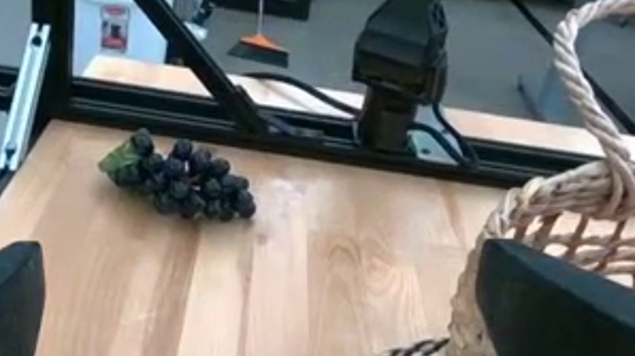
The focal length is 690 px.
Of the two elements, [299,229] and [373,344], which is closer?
[373,344]

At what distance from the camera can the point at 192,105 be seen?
74.0 cm

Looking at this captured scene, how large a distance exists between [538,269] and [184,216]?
0.525 metres

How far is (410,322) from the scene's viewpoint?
0.557 meters

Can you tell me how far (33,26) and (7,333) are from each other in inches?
24.78

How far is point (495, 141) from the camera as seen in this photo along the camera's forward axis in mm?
803

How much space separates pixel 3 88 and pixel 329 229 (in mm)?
378

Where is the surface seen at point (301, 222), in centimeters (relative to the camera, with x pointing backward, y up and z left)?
(-63.5, -4.0, 1.7)

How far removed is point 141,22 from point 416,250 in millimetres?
1877

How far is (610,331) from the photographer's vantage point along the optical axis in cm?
8.5

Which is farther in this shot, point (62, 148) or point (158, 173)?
point (62, 148)

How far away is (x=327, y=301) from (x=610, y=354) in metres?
0.475

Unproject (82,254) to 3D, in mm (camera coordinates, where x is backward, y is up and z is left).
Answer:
(-533, -62, 189)

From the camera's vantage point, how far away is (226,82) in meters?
0.700

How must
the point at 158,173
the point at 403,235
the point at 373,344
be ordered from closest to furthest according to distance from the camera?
the point at 373,344 < the point at 158,173 < the point at 403,235

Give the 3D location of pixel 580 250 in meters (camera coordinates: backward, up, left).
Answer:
(-0.428, -0.041, -0.146)

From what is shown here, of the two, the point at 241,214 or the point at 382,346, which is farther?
the point at 241,214

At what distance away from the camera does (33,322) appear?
0.096m

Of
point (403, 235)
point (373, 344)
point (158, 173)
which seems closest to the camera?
point (373, 344)

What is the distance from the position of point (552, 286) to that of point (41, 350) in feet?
1.394

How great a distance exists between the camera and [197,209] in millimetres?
588

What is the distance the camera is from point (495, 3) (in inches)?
169.90

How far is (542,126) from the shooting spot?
890 millimetres
